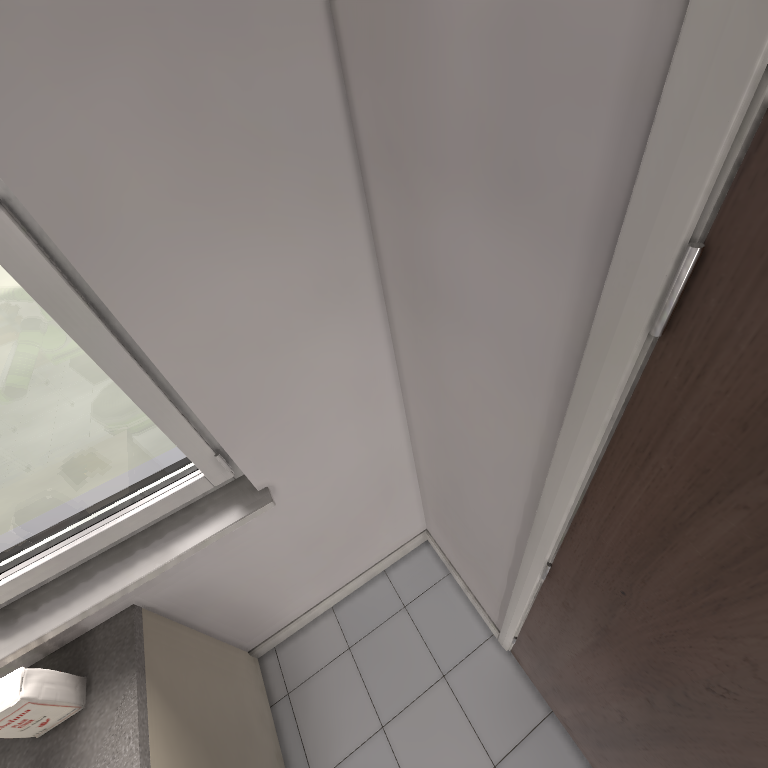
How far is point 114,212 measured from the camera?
0.562 meters

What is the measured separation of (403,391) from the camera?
3.761 feet

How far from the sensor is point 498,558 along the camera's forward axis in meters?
1.104

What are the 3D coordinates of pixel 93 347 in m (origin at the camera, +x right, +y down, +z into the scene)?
(-0.572, -0.072, 0.706)

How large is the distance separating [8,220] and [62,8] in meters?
0.302

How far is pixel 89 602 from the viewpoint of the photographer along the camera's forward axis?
3.042 feet

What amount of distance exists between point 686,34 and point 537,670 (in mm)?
1728

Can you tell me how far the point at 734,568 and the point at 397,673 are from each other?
63.75 inches

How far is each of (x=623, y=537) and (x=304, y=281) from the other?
0.748 meters

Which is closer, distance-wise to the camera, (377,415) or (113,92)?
(113,92)

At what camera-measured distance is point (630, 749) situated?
2.989 feet

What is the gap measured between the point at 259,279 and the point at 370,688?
175.2 cm

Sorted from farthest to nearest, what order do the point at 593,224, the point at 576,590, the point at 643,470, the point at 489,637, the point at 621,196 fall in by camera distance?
the point at 489,637 > the point at 576,590 > the point at 643,470 > the point at 593,224 > the point at 621,196

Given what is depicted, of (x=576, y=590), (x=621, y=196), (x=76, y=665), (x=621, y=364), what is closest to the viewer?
(x=621, y=196)

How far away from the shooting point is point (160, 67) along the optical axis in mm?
502

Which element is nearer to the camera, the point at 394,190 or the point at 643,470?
the point at 643,470

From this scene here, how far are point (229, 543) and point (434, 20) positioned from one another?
4.289 feet

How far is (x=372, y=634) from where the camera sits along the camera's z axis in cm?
169.4

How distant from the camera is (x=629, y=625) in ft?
2.121

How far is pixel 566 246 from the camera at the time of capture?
15.59 inches

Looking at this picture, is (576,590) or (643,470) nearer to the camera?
(643,470)

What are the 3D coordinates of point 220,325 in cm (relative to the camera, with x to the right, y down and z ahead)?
(-34.0, -12.2, 74.6)

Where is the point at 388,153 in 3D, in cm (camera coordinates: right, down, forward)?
(0.8, -39.0, 60.6)
